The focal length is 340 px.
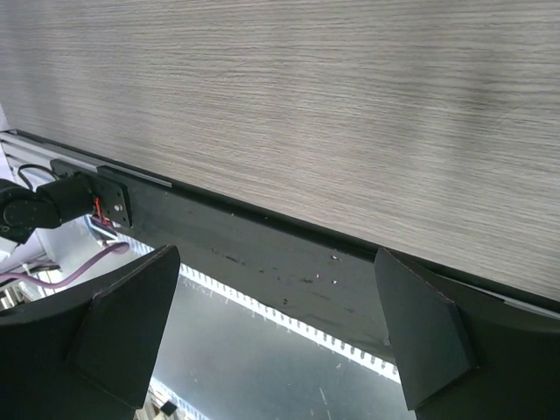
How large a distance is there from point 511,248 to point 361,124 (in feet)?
0.439

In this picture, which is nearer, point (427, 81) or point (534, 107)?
point (534, 107)

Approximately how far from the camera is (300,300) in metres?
0.366

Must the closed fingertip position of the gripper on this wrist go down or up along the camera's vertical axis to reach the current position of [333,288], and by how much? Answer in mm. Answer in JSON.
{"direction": "down", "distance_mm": 59}

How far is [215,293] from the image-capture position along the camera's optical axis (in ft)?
1.490

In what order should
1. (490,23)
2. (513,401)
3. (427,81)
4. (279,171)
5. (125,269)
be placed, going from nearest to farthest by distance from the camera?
1. (513,401)
2. (125,269)
3. (490,23)
4. (427,81)
5. (279,171)

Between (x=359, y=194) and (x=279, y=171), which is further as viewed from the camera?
(x=279, y=171)

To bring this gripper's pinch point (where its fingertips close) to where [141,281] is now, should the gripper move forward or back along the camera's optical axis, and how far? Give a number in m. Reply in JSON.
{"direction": "back", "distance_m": 0.040}

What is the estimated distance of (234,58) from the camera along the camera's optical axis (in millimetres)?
294

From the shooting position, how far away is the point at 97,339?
85 mm

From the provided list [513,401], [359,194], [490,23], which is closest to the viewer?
[513,401]

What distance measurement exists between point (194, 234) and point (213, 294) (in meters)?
0.089

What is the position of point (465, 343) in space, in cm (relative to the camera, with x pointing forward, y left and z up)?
(7.7, -4.2, -3.0)

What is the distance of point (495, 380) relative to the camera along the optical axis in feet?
0.218

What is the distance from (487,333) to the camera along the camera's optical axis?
6.9 centimetres

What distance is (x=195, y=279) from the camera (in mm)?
470

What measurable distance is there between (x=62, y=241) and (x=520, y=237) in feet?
2.569

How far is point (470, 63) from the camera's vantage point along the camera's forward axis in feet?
0.665

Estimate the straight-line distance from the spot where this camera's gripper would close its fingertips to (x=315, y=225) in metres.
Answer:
0.175

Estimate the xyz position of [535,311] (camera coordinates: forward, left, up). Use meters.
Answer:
(0.237, -0.178, -0.071)

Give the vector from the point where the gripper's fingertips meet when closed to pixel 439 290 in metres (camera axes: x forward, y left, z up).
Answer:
(-0.056, -0.046, -0.004)

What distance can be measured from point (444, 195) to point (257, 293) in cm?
24.1

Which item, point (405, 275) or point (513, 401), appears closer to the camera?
point (513, 401)

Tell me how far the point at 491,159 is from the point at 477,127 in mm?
23

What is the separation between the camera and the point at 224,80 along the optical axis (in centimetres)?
31.0

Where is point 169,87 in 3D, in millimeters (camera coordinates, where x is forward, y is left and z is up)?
(354, 116, 126)
